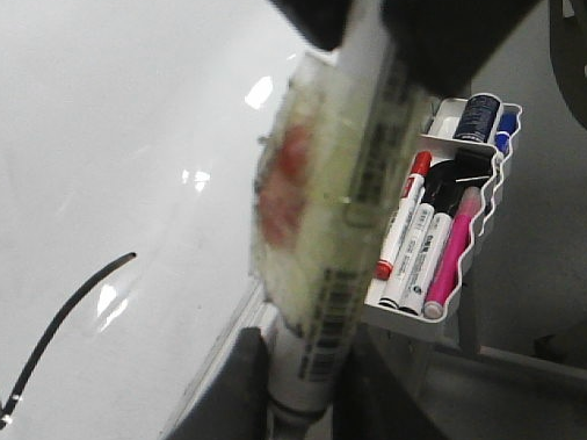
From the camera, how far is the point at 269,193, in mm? 101 mm
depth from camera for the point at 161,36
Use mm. 280 mm
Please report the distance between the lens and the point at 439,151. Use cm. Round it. 54 cm
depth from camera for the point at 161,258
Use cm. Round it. 24 cm
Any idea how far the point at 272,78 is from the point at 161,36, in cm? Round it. 6 cm
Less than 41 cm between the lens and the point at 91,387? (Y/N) Y
